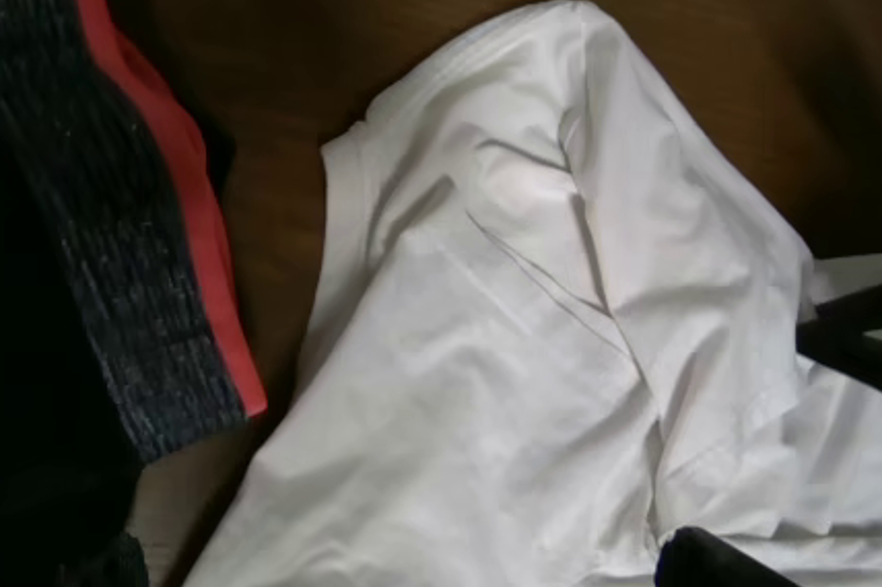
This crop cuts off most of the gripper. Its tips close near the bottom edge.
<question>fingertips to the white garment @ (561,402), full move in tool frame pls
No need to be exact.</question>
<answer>Right: 7 centimetres, down: 10 centimetres, forward: 20 centimetres</answer>
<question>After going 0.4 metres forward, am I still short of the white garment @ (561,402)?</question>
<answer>No</answer>
